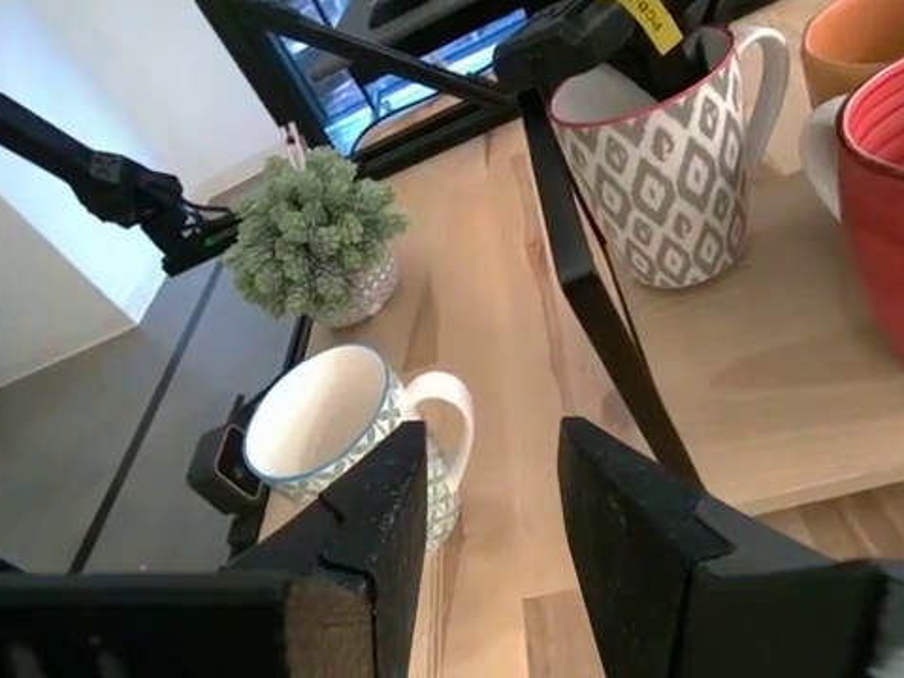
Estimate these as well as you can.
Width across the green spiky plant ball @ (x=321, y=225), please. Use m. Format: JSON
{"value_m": 0.104}
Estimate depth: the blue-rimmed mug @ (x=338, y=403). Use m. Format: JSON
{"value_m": 0.339}
